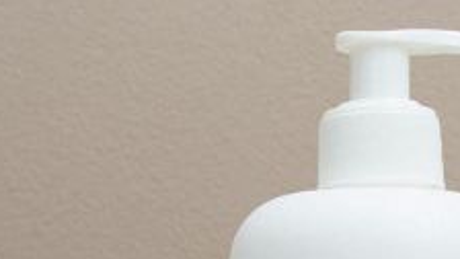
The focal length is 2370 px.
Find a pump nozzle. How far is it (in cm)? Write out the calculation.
Position in the image: (389, 109)
Endpoints: (348, 186), (434, 29)
Size in the image = √((434 − 348)² + (186 − 29)²) = 179 px
Physical size ≈ 4.0 cm
Distance from the camera = focal length × physical size ÷ size in the image = 2370 × 4.0 ÷ 179 = 53.0 cm
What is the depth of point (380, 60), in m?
0.537
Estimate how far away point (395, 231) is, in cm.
51.2
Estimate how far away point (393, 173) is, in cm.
53.0
